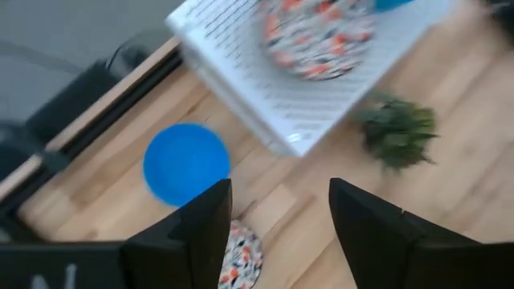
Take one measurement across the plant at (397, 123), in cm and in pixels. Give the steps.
True size ≈ 11.6 cm
Edges: (390, 95), (408, 166)
Apparent size = √((408 - 390)² + (166 - 95)²) = 73 px
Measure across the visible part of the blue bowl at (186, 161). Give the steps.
True size ≈ 11.9 cm
Edges: (148, 184), (218, 138)
Apparent size = √((218 - 148)² + (184 - 138)²) = 84 px
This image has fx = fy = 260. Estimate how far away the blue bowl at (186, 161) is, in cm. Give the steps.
Depth = focal length × true size / apparent size = 260 × 11.9 / 84 = 36.8 cm
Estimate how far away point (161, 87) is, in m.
0.413
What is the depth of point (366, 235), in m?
0.078
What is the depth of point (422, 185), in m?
0.476
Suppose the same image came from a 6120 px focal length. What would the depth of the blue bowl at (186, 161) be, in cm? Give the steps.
Depth = focal length × true size / apparent size = 6120 × 11.9 / 84 = 867.0 cm
